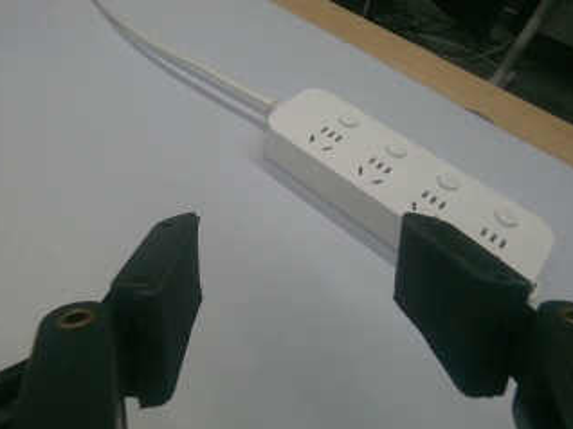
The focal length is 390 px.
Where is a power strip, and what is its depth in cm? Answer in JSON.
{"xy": [372, 172], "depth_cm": 26.3}
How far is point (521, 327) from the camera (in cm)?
7.1
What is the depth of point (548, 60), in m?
1.754
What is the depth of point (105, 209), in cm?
26.3
